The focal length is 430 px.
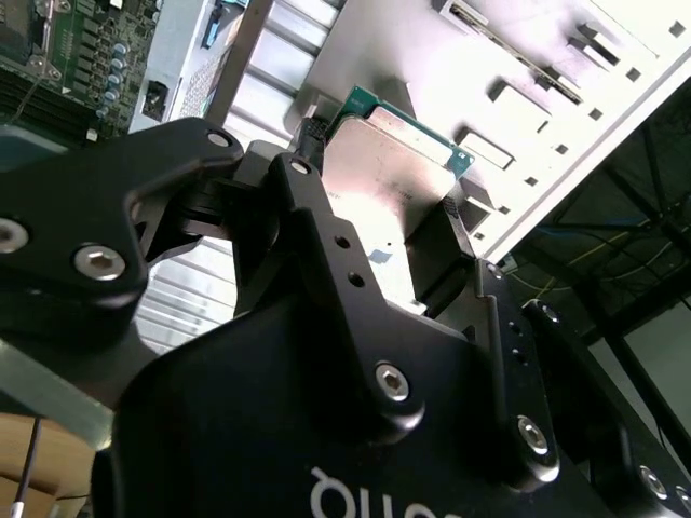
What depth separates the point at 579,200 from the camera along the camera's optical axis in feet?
4.409

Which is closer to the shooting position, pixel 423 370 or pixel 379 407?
pixel 379 407

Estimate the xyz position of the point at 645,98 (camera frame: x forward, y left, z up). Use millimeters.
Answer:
(375, -268, 141)

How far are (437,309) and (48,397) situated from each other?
4.05 inches

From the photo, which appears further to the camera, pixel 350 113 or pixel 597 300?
pixel 597 300

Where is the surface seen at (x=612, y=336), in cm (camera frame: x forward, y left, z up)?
(134.0, -85.2, -24.9)

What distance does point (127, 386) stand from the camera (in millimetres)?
62

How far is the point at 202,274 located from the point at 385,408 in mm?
475

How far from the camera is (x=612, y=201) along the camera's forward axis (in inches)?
53.12

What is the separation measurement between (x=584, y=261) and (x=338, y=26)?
149.8 cm

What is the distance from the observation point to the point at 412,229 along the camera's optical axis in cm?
15.6

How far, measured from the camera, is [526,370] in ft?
0.296

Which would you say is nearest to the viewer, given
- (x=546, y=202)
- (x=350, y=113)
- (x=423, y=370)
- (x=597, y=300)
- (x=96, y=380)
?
(x=96, y=380)

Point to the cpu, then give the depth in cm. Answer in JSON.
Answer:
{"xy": [394, 178], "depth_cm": 14.4}

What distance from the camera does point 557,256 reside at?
1512 mm

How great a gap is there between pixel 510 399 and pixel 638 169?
1.512 m

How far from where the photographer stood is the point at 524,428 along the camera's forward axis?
0.246ft

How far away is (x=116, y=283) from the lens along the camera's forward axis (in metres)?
0.062
